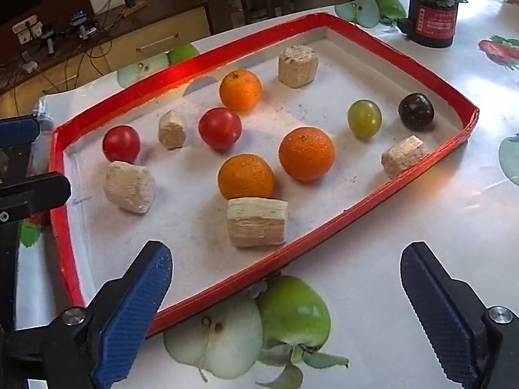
Before I do anything, I need to know how wide the green round fruit near [363, 115] is. I need it in centimetres.
Answer:
2.5 centimetres
Work out how far the tray is from the camera's viewpoint.
[A] 21.0 centimetres
[B] 32.0 centimetres
Answer:
[A]
